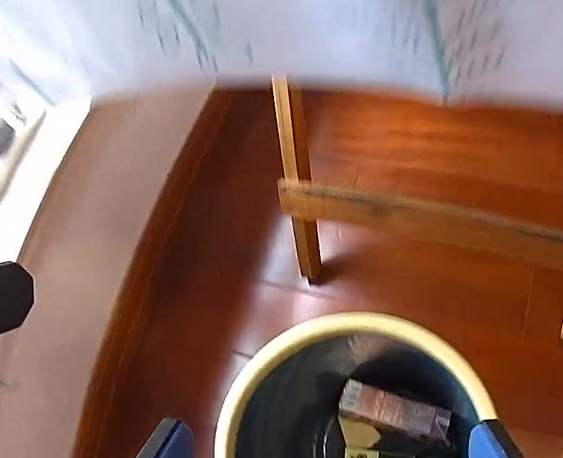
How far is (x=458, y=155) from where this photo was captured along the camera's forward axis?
66.4 cm

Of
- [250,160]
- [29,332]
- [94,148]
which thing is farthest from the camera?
[250,160]

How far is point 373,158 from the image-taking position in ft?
2.34

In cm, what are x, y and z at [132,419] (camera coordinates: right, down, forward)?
(-25.1, 29.7, 63.9)

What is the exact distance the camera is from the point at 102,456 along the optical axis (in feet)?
2.05

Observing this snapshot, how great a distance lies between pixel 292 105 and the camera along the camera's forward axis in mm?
510

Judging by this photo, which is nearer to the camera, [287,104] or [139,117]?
[287,104]

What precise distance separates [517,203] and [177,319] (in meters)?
0.56

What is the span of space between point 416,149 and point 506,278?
0.871 feet

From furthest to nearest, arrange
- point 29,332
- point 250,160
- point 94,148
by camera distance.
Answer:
point 250,160 → point 94,148 → point 29,332

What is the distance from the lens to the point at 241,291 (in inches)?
26.54

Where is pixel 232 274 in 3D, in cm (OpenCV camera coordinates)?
(-7.8, 7.0, 69.4)

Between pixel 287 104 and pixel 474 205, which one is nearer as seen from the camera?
pixel 287 104

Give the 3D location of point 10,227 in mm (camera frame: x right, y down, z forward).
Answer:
(-343, -16, 480)

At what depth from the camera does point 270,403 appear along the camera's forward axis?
378 mm

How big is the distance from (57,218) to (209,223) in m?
0.28

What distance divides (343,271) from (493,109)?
39.6cm

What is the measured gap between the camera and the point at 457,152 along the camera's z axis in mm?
667

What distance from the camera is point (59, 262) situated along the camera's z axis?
0.55 m

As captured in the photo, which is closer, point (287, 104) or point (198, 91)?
point (287, 104)

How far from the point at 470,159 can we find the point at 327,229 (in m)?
0.26

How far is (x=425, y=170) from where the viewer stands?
670 mm

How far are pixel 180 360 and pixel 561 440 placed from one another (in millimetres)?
562
